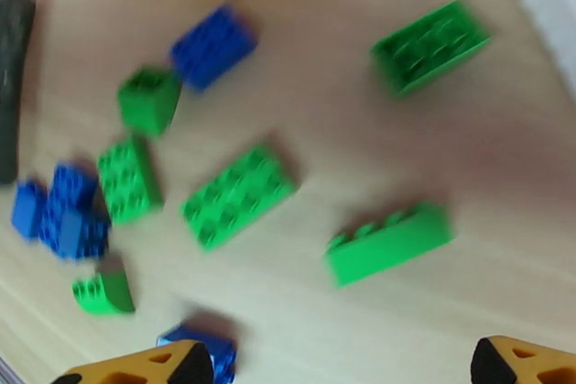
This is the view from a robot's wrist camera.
Input: If someone viewed this photo upside down, would the long green brick located at (404,236) look lower than the small blue brick located at (218,43) to them?
Output: No
Input: Cropping away the lower part of the picture bit by bit, which of the long green brick located at (404,236) or the small blue brick located at (218,43) is the last to remain?
Output: The small blue brick
Input: Which has fewer pixel columns between it and the image's right edge: the long green brick located at (404,236) or the small blue brick located at (218,43)?
Output: The long green brick
Input: If I nudge the small blue brick located at (218,43) away from the long green brick located at (404,236), which way does it travel in the photo, right or left?
Output: Left
